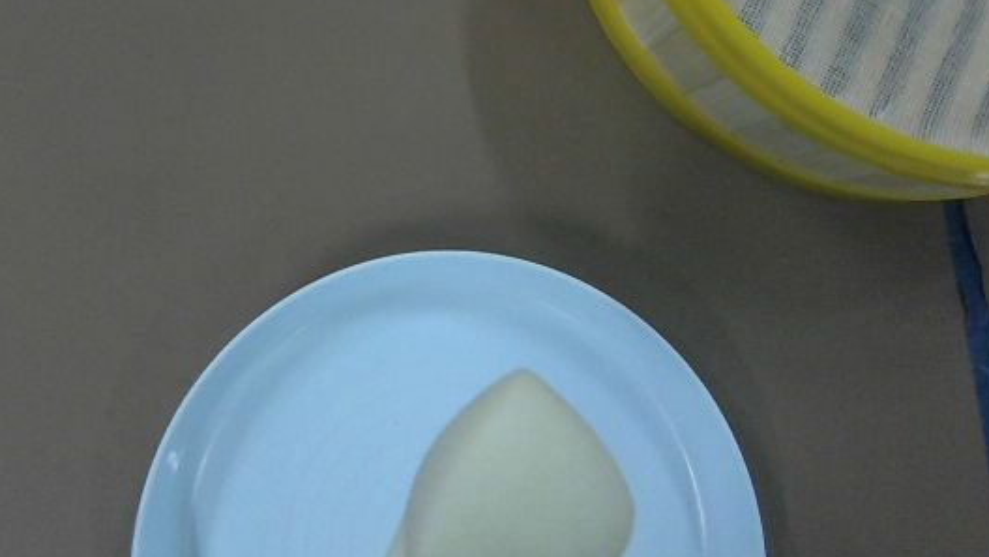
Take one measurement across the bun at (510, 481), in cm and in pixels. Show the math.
True size ≈ 4.2 cm
Endpoints: (414, 481), (626, 481)
Apparent size = 626 − 414 = 212 px
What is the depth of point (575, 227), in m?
0.29
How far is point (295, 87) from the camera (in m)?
0.29
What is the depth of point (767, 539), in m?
0.27
